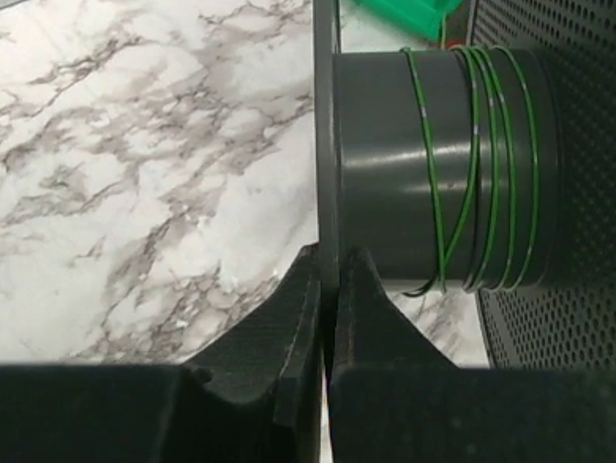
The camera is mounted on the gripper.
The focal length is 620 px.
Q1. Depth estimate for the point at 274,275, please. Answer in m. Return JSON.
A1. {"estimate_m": 0.529}

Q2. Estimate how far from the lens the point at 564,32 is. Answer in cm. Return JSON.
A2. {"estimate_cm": 15.5}

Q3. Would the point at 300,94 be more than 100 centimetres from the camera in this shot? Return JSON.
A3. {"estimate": false}

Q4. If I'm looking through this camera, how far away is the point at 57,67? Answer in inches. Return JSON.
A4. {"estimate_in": 20.9}

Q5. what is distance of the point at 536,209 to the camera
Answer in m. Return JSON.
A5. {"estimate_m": 0.163}

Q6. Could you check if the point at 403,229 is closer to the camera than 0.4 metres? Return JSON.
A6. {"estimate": true}

